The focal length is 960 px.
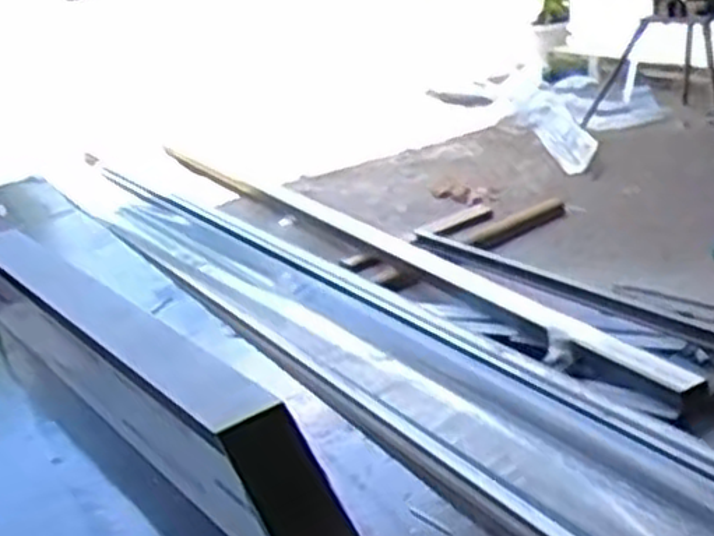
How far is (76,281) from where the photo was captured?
2.575 feet

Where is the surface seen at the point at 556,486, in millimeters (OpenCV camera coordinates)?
(345, 378, 1648)

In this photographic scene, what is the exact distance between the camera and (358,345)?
2.298m

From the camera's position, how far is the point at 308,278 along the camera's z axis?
9.219 feet

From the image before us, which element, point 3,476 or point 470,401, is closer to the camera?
point 3,476

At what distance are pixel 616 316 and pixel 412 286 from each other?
2.223 feet

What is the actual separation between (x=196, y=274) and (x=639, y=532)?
1710mm

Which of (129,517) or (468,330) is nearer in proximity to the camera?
(129,517)

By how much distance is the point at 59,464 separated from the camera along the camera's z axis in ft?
2.210

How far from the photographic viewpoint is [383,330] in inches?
92.41

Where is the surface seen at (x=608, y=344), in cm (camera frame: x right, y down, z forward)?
(58.2, 17.7, 220.1)

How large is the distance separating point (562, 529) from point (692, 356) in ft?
2.341

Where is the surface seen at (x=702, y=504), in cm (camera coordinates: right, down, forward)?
(55.8, 38.3, 153.5)

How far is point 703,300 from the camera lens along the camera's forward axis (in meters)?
2.438

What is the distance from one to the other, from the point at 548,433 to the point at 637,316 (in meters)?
0.688

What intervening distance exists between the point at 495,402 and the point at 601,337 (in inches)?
16.86

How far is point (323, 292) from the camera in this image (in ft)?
8.911

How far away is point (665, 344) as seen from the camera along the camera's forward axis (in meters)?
2.167

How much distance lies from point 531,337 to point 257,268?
0.992m

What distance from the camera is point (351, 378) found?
6.916ft

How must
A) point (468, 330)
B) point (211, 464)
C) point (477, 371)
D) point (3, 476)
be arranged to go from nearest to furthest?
point (211, 464) → point (3, 476) → point (477, 371) → point (468, 330)

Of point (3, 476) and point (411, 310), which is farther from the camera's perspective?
point (411, 310)

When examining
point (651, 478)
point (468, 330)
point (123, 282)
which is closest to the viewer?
point (123, 282)
